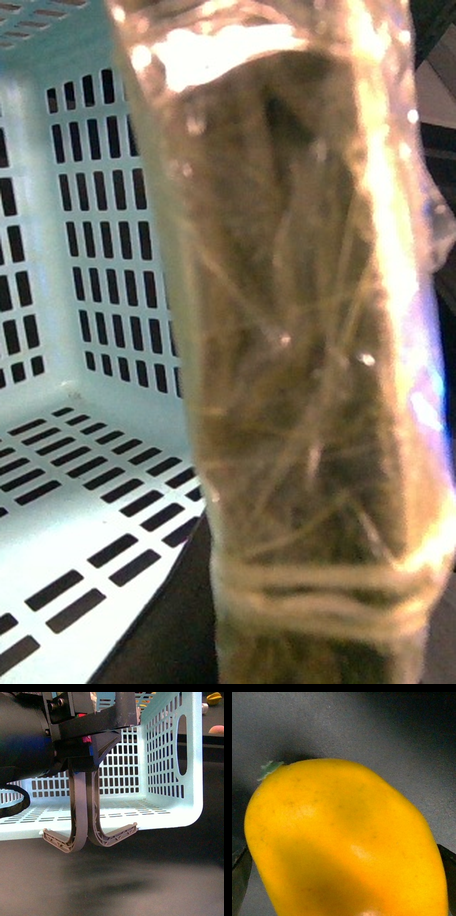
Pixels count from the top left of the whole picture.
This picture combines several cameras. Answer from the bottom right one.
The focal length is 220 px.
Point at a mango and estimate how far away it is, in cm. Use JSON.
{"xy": [346, 848], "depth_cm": 6.7}
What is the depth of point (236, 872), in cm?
8.5
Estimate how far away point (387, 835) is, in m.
0.068
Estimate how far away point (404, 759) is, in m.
0.110
